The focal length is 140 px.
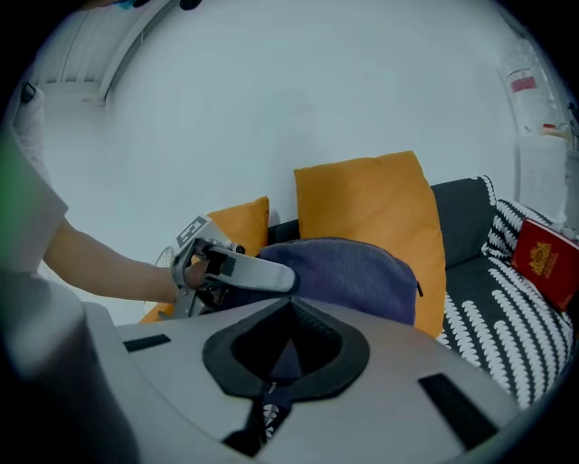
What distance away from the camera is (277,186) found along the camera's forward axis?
0.49 meters

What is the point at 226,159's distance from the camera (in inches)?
19.07

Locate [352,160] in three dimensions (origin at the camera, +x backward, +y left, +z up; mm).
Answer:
(-322, -162, 184)

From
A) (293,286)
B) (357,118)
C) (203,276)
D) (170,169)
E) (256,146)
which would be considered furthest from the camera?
(170,169)

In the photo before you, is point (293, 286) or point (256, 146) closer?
point (293, 286)

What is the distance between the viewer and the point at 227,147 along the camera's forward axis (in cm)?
46.5

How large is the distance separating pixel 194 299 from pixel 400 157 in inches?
19.70

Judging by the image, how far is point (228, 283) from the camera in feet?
0.45

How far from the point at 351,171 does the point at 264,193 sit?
322 mm

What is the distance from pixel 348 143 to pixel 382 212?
0.28 metres

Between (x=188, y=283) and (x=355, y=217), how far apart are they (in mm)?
314

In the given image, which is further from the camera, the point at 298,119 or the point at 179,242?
the point at 298,119

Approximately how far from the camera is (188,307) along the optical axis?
12.2 cm

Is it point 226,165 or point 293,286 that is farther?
point 226,165

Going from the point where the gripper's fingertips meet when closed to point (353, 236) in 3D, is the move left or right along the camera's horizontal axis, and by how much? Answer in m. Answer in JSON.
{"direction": "right", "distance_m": 0.137}

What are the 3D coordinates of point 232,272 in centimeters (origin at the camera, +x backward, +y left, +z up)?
(-13.9, 6.5, -4.6)

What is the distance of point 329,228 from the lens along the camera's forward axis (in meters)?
0.30

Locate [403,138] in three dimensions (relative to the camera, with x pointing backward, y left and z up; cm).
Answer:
(-32.8, -37.4, 30.7)

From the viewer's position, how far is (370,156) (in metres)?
0.38

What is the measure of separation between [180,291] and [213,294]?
4.2 centimetres

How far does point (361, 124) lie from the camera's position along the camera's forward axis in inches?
13.81

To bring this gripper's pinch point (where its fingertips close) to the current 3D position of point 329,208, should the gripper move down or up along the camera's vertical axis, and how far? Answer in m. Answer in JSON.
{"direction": "up", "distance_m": 0.103}

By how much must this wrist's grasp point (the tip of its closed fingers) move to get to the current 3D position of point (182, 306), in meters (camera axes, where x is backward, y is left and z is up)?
(-0.019, 0.123, -0.039)

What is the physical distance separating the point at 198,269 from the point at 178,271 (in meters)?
0.03

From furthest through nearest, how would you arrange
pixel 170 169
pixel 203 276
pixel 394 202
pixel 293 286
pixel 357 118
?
1. pixel 170 169
2. pixel 357 118
3. pixel 394 202
4. pixel 203 276
5. pixel 293 286

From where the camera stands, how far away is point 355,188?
29.4cm

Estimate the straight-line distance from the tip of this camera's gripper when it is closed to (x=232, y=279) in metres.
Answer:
0.06
